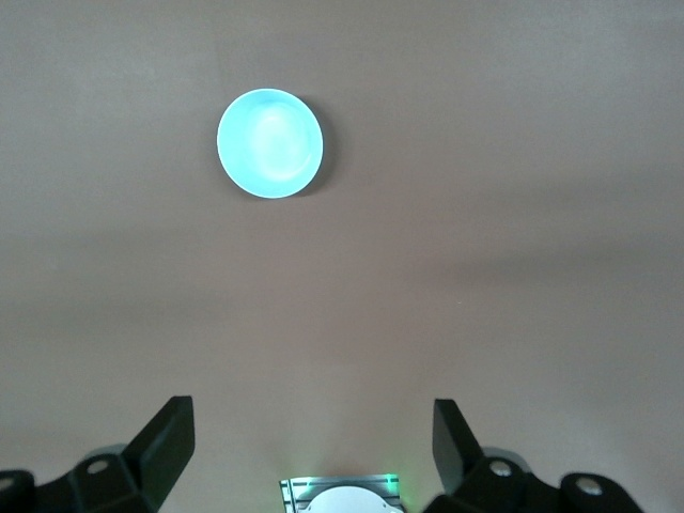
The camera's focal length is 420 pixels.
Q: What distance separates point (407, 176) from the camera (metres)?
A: 0.515 metres.
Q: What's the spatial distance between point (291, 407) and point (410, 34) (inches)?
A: 21.1 inches.
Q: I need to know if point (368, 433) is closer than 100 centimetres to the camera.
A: Yep.
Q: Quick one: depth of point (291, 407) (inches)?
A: 25.1 inches.
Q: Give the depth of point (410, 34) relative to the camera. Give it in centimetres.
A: 46.2 centimetres.
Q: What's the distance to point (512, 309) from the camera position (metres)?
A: 0.571 metres.
